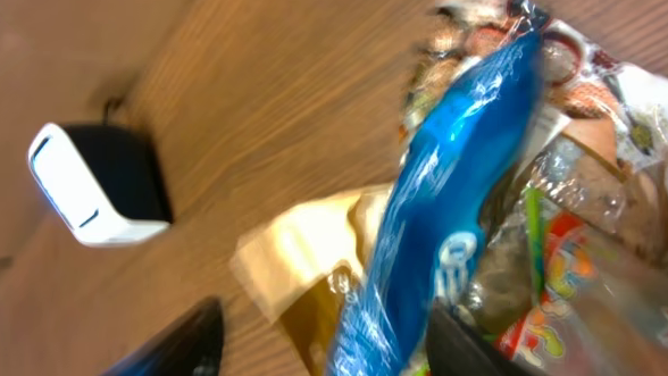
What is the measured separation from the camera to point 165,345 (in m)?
0.066

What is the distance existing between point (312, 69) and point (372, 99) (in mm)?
51

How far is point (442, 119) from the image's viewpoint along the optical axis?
13.3 centimetres

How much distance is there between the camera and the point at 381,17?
0.703 ft

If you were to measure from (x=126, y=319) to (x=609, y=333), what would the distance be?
18.91 inches

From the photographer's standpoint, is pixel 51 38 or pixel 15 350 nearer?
pixel 51 38

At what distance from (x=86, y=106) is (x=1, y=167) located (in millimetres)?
167

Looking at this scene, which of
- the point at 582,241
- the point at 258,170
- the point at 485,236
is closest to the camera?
the point at 582,241

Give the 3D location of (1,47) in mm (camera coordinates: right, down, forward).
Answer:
(-272, -115, 289)

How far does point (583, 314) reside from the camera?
0.124m

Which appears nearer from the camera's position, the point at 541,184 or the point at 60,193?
the point at 541,184

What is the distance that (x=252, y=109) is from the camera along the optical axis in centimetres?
28.3

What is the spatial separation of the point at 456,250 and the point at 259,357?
0.222m

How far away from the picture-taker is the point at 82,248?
19.76 inches

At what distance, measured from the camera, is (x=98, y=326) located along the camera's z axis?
493 millimetres

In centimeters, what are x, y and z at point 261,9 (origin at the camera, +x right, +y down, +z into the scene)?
(-5.3, -13.2, 26.8)

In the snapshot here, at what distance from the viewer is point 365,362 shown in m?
0.153

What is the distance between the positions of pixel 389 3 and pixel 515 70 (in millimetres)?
108

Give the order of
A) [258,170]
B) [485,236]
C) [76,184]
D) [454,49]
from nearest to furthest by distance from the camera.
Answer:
[485,236]
[454,49]
[258,170]
[76,184]

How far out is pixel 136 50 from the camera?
34.8 cm

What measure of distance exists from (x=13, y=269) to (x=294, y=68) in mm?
822

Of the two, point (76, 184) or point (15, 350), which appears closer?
point (76, 184)

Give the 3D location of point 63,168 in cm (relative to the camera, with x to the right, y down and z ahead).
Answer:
(-24.1, -1.7, 31.8)
